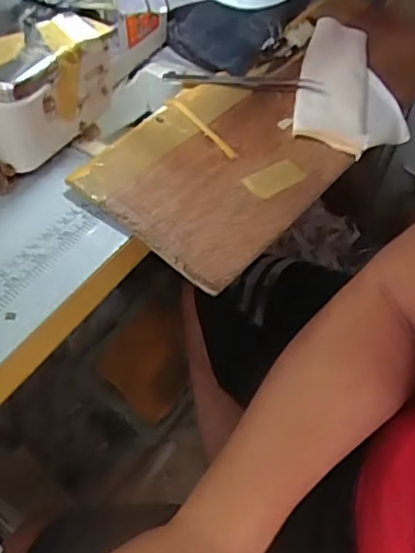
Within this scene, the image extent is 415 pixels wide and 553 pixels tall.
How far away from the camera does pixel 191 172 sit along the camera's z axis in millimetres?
447

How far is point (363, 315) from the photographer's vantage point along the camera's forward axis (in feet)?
1.296

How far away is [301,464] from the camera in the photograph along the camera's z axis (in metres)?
0.379

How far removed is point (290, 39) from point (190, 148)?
18.2 cm

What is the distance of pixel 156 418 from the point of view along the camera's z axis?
1.023m

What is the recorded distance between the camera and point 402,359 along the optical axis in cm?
39.1

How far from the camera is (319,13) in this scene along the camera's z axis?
58.7 centimetres

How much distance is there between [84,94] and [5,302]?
16.9 centimetres

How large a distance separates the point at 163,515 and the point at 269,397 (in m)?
0.227

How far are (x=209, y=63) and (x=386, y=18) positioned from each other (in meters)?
0.216

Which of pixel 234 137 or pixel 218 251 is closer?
pixel 218 251

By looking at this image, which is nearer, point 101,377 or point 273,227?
point 273,227

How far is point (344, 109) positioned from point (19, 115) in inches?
11.29

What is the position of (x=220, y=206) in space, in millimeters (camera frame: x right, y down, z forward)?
(9, -53, 432)

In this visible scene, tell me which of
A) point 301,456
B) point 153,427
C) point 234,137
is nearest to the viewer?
point 301,456

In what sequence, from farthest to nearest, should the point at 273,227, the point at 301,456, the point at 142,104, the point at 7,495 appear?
the point at 7,495 > the point at 142,104 > the point at 273,227 > the point at 301,456

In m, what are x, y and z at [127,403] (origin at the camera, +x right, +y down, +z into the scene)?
(-0.143, 0.227, 1.040)

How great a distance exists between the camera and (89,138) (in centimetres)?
46.4

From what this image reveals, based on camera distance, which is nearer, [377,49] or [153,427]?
[377,49]

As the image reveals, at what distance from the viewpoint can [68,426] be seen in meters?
1.033

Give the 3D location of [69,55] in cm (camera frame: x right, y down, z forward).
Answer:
(-9.6, -15.4, 39.0)

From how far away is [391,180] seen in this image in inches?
47.74

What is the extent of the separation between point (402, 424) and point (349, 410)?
0.038m
